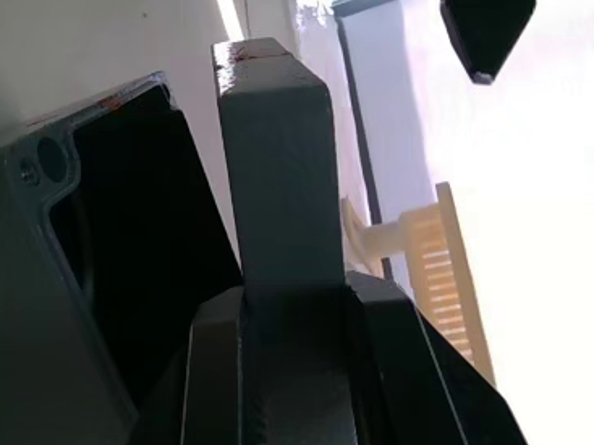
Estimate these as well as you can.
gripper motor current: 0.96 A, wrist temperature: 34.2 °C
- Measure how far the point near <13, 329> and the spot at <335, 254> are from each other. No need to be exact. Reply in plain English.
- About 2 in, straight-line.
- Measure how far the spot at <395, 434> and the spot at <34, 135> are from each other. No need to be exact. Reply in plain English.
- My estimate is 3 in.
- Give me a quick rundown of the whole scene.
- Dark gripper parts fill the lower middle of the view, with another dark tip poking in at the top right. On the left is a grey object with a large black opening or panel, and on the right a pale plastic piece sits against a very bright, washed-out background. The left side is much darker than the right.
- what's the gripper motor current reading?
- 0.96 A
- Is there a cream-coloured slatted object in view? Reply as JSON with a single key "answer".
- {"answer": "yes"}
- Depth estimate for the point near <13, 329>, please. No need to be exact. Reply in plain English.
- Depth: 4 in.
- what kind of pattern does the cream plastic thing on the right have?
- It has a row of parallel slats with gaps between them.
